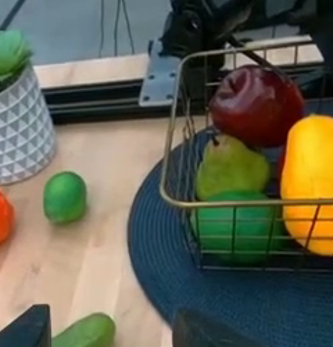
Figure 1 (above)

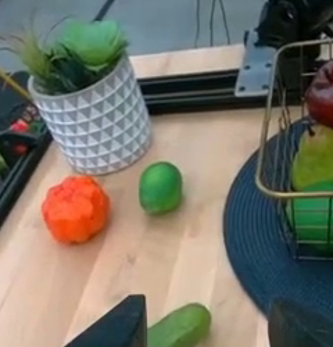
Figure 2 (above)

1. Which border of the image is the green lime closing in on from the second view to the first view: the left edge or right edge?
left edge
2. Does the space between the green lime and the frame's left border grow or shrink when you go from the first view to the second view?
grow
